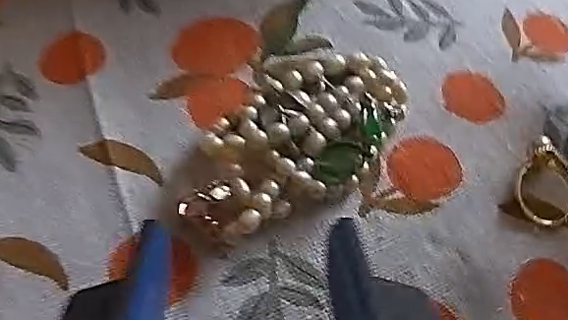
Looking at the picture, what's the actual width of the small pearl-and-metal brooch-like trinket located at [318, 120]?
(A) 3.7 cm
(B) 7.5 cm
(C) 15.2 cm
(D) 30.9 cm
(A)

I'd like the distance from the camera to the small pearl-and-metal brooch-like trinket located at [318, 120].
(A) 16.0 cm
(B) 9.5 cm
(A)

